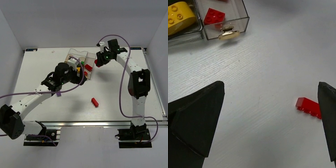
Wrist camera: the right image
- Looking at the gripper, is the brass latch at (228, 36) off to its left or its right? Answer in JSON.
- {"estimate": "left"}
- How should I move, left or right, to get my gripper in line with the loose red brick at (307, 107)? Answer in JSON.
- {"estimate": "right"}
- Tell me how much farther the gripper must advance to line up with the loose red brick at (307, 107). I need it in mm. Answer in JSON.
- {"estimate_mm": 72}
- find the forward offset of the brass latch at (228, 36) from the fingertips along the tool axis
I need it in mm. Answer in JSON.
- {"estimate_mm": 163}
